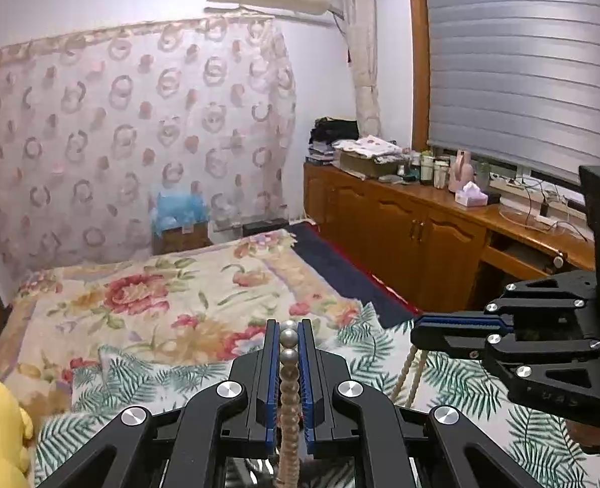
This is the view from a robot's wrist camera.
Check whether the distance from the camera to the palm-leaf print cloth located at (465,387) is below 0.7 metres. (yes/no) Yes
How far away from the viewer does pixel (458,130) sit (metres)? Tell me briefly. Its depth is about 1.66 metres.
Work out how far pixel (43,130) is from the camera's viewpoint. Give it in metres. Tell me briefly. Depth: 1.32 metres.
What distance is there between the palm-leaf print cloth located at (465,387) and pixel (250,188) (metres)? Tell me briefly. Somewhere around 2.01 metres.
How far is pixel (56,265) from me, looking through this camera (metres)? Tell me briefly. Approximately 1.63 metres.
